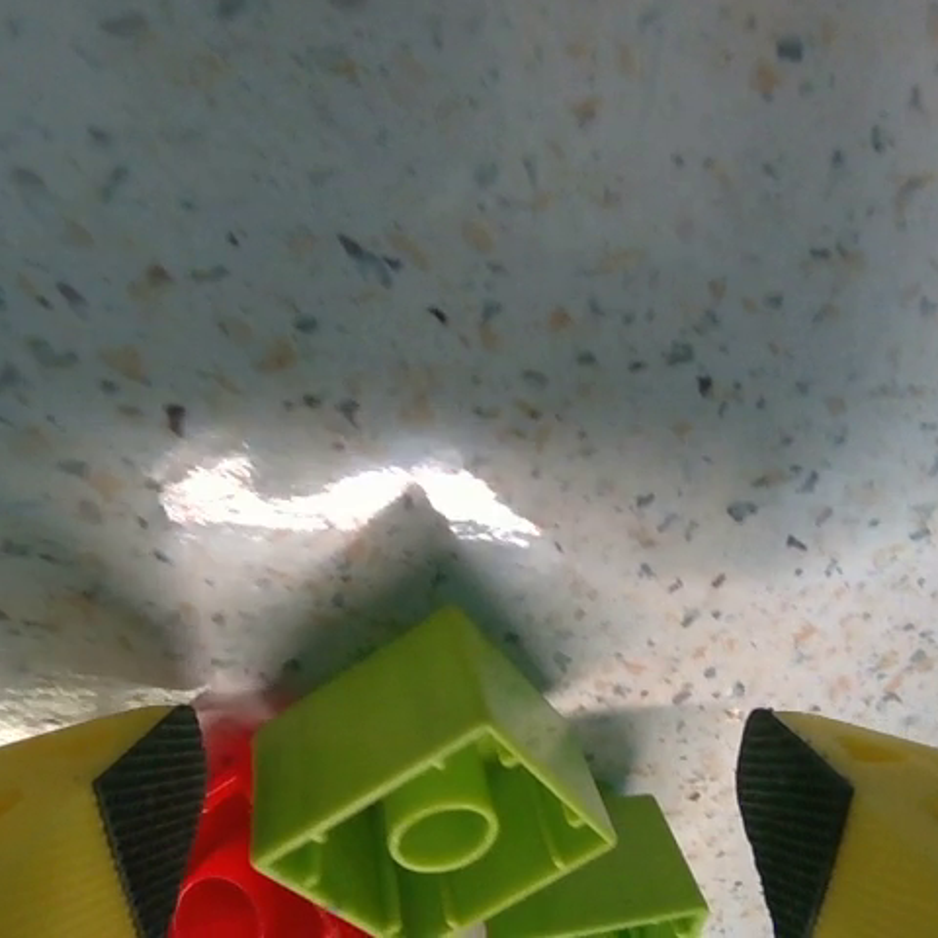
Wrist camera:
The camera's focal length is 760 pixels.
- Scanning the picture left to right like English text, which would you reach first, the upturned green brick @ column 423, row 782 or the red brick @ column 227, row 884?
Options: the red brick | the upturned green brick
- the red brick
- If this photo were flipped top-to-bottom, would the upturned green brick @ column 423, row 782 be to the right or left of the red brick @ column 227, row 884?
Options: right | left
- right
